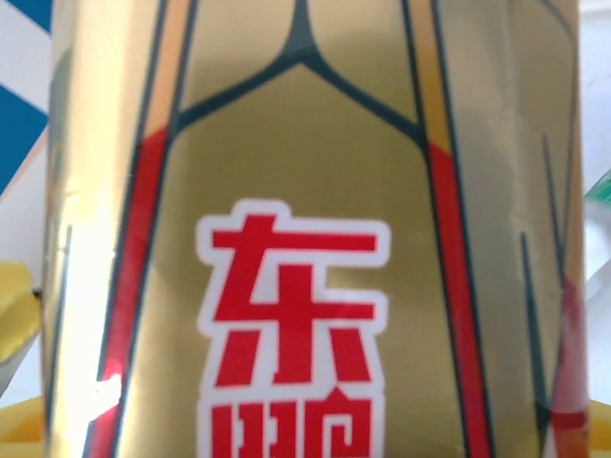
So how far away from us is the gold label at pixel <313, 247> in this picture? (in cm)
5.7cm.

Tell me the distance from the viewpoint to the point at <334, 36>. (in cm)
6.0cm.

